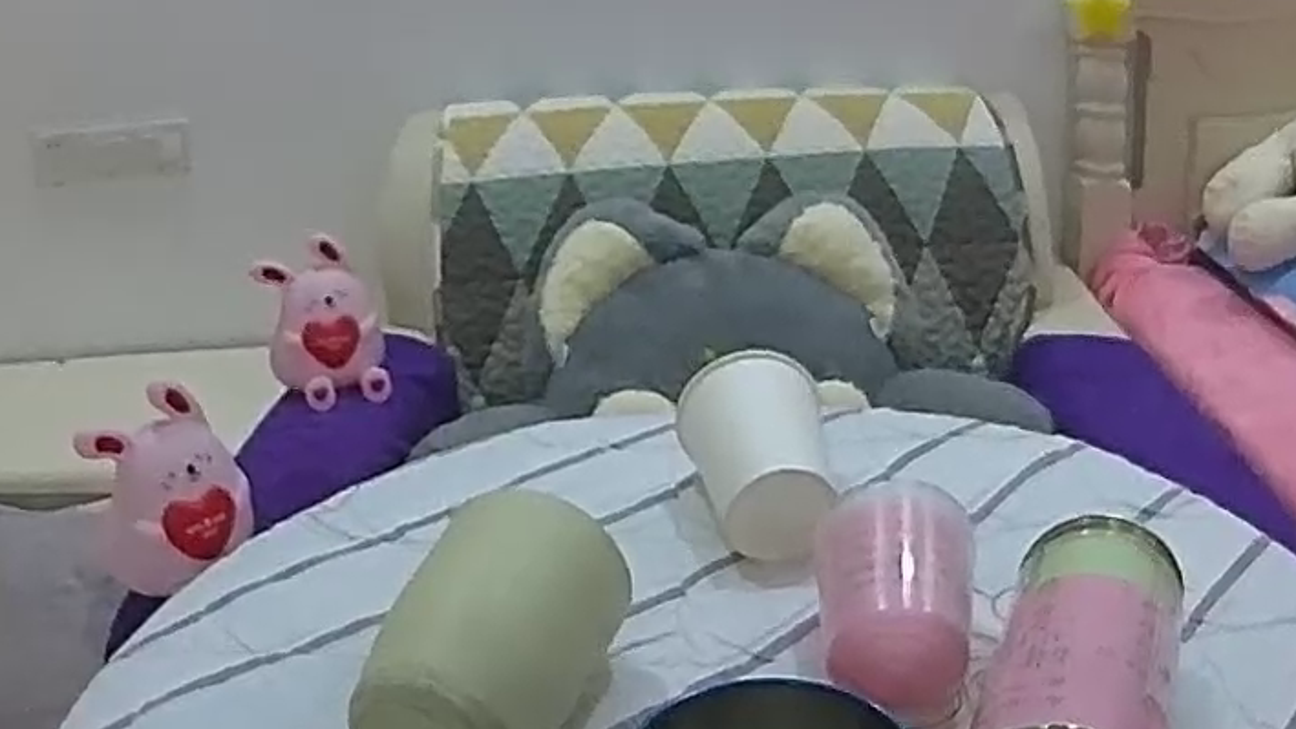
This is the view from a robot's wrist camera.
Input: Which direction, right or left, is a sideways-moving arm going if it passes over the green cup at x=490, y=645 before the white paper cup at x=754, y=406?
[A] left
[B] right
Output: B
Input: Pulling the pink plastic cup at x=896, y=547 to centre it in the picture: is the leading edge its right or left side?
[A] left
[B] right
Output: A
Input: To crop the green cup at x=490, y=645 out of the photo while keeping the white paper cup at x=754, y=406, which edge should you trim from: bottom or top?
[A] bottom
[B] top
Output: A
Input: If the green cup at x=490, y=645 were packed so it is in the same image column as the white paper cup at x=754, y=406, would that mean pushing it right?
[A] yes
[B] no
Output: A
